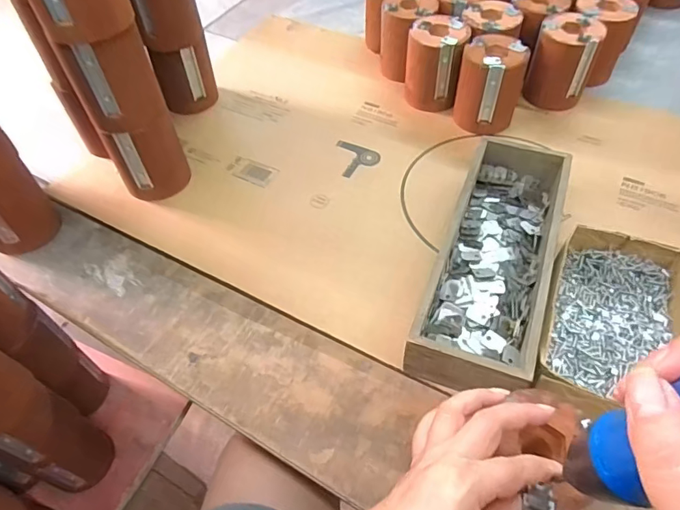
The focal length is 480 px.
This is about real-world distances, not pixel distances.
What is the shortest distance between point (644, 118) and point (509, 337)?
0.44 m

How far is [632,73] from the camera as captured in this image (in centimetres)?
71.7

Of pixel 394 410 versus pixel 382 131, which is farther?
pixel 382 131

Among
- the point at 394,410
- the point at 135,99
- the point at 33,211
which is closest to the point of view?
the point at 394,410

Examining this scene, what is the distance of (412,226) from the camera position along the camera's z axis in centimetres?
54.4

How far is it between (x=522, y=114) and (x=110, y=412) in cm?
72.0

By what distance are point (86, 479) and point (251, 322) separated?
13.08 inches

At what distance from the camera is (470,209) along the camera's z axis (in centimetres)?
53.4

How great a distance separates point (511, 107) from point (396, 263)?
0.28 meters

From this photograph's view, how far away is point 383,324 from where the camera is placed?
1.571 ft

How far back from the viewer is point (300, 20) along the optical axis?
853mm

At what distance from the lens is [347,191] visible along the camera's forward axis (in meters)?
0.58

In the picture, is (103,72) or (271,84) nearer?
(103,72)

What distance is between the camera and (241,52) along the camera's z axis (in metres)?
0.79

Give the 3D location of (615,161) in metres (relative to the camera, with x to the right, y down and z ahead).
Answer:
(0.347, -0.117, 0.600)

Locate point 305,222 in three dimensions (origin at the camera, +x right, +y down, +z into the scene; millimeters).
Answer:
(-40, -38, 560)

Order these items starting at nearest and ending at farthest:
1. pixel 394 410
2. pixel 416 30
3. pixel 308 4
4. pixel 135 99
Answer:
pixel 394 410 < pixel 135 99 < pixel 416 30 < pixel 308 4

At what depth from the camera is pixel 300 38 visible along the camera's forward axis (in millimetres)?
814

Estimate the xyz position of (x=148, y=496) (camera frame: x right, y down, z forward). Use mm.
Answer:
(-268, 338, 672)

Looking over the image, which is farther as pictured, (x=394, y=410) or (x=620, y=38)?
(x=620, y=38)

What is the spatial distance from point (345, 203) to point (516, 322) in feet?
0.79

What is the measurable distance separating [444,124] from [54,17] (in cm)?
45.9

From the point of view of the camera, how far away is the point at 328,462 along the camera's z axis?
0.41 metres
